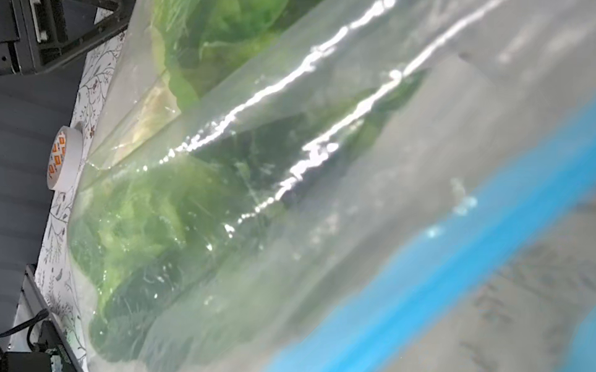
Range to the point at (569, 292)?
Approximately 6 inches.
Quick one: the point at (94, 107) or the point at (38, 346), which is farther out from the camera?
It would be the point at (94, 107).
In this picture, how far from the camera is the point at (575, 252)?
It's 6 inches away.
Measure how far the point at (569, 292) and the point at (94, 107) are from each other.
Around 21 inches.
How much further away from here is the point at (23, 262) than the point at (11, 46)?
by 16 inches
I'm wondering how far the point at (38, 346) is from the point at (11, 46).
Just about 16 inches.
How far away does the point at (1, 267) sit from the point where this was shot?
About 24 inches.
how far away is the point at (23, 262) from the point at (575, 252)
Estimated: 29 inches.
